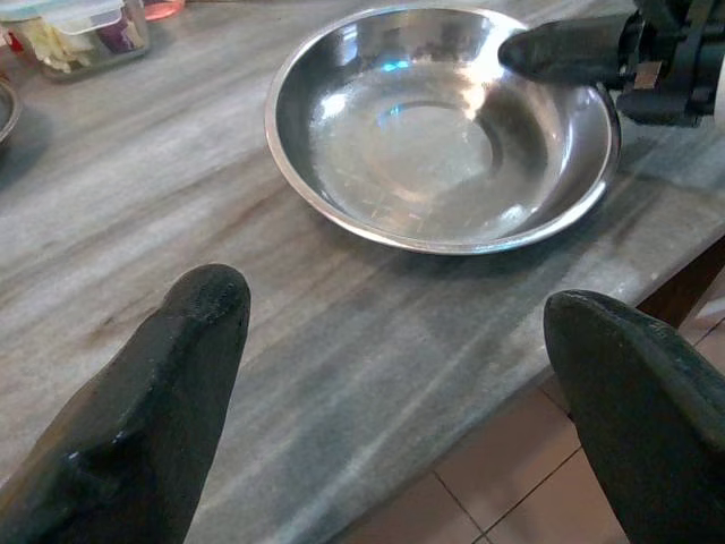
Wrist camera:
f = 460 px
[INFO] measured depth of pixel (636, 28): 19.8 centimeters
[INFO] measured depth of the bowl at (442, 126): 25.6 centimeters
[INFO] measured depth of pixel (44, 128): 29.7 centimeters
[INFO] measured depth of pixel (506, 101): 25.5 centimeters
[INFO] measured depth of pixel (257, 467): 14.6 centimeters
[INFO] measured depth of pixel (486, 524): 76.2 centimeters
